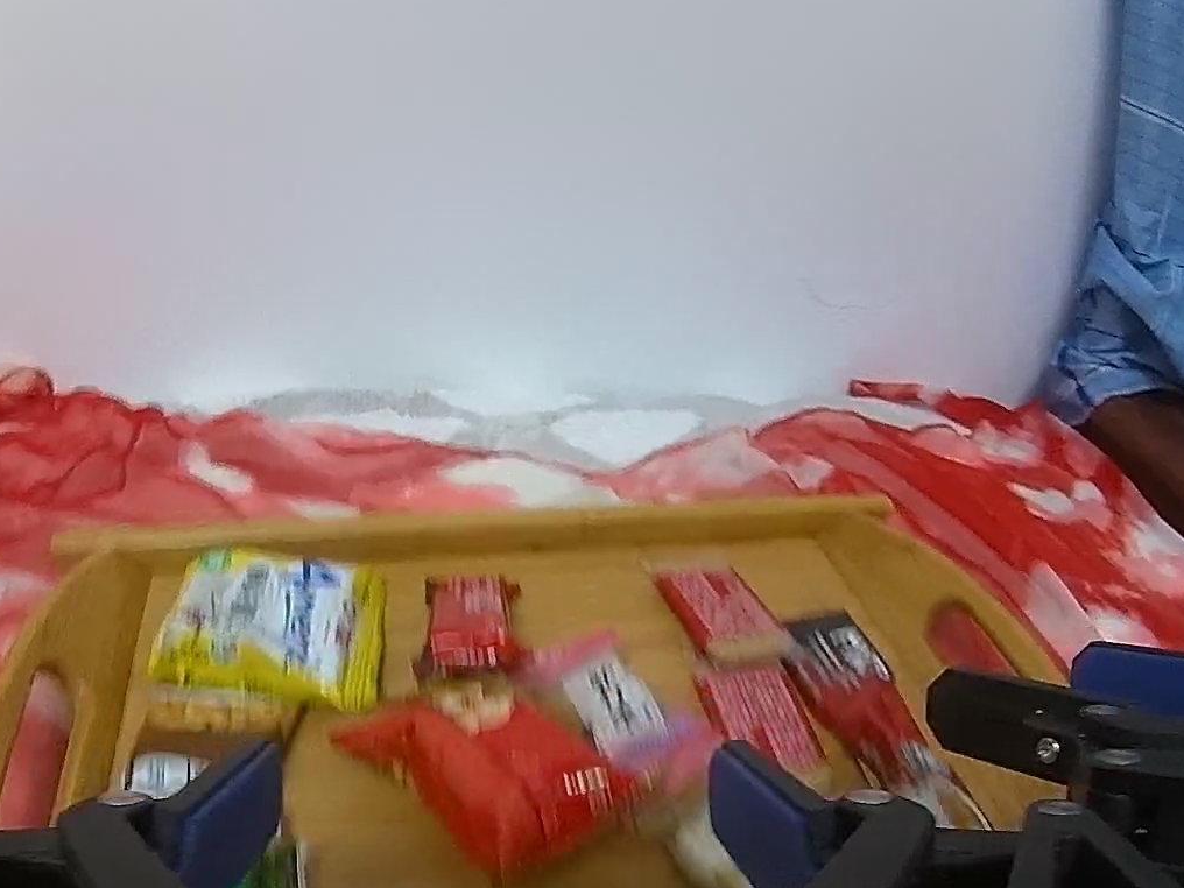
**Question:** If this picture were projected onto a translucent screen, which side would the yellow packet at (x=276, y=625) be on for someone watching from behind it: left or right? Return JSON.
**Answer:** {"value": "right"}

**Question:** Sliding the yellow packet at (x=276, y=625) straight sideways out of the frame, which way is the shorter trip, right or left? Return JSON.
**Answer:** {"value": "left"}

